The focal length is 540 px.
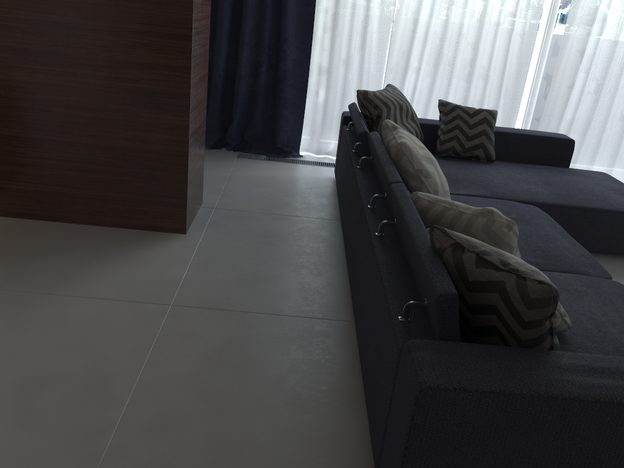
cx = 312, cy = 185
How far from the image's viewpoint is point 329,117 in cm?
435

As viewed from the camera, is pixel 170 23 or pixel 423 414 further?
pixel 170 23

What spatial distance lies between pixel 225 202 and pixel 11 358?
5.36ft

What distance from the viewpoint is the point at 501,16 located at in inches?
160

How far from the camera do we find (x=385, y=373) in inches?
57.7

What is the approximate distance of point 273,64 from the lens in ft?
13.7

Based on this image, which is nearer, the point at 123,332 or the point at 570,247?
the point at 123,332

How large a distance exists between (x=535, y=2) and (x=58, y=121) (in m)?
3.42

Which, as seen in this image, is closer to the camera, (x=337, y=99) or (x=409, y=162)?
(x=409, y=162)

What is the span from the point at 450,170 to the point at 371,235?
1.43 meters

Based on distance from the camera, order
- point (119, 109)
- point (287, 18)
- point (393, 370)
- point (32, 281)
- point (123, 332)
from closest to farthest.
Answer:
point (393, 370)
point (123, 332)
point (32, 281)
point (119, 109)
point (287, 18)

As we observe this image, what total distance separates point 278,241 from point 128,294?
34.3 inches

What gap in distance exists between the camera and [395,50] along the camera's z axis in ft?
13.7

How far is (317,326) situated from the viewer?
2.16m

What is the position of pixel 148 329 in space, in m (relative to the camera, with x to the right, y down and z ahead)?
(-0.61, 0.54, 2.02)

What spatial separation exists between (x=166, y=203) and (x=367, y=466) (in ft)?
5.50

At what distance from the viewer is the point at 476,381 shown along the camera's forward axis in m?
1.16

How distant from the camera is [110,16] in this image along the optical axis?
96.4 inches

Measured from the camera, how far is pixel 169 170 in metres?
2.70

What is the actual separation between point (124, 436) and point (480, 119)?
2889 mm

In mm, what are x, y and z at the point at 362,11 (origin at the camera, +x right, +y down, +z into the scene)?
(385, -1317, 4072)

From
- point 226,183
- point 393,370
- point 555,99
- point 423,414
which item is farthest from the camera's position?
point 555,99

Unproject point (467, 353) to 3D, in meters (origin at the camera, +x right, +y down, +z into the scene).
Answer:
(0.36, 0.39, 1.25)
